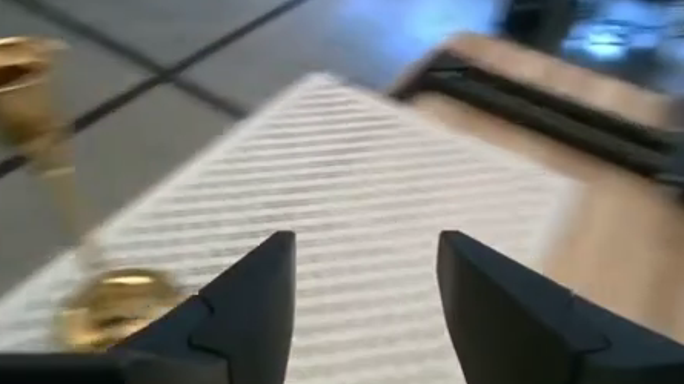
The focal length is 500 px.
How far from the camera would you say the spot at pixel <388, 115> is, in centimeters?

Approximately 40.8 centimeters.

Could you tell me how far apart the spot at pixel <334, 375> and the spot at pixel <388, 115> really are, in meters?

Best guess: 0.219 meters.

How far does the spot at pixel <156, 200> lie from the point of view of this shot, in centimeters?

Approximately 33.7 centimeters.

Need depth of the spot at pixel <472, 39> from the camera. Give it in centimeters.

It's roughly 82.7 centimeters from the lens.

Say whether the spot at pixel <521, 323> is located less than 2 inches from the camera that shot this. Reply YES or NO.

NO

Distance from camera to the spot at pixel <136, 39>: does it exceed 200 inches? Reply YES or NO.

NO

